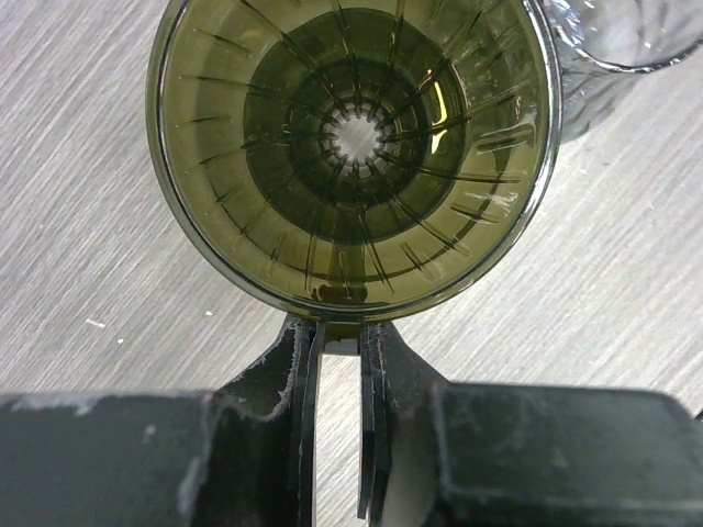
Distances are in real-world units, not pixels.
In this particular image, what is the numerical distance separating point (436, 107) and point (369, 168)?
0.040 metres

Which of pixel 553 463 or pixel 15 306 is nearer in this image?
pixel 553 463

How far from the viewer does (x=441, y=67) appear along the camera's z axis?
14.0cm

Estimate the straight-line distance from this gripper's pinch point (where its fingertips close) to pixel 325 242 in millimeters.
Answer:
27

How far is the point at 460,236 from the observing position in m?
0.132

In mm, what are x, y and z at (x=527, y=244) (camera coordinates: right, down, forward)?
(106, -13, 261)

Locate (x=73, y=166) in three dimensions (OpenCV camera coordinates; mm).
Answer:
(-158, -56, 241)

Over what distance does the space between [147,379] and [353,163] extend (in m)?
0.184

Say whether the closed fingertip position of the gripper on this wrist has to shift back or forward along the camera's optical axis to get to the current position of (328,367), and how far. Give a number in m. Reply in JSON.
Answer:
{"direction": "forward", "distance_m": 0.115}

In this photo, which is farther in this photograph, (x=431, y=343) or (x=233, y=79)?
(x=431, y=343)

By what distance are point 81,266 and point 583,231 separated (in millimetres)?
300

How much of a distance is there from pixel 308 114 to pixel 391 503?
0.136m

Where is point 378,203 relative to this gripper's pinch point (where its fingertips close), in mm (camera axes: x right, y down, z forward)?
(13, -42, 19)

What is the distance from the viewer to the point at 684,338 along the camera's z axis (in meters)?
0.275

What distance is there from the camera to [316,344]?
4.26 inches

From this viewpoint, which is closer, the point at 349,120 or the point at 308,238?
the point at 308,238

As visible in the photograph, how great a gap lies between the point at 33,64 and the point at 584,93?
1.022ft

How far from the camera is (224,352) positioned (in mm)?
260

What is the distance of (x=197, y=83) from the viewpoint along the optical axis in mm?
115

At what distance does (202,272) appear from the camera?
0.253 meters

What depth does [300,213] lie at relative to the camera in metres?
0.153

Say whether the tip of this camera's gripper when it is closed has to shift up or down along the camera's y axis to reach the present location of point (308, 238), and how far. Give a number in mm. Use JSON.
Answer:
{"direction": "up", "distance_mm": 27}

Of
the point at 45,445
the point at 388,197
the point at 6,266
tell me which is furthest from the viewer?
the point at 6,266

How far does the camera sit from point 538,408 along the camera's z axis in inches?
1.31

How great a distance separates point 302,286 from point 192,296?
0.150 m

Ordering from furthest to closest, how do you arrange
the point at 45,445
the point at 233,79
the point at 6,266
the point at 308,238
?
1. the point at 6,266
2. the point at 308,238
3. the point at 233,79
4. the point at 45,445

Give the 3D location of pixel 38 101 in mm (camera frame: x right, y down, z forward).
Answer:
(-173, -91, 236)
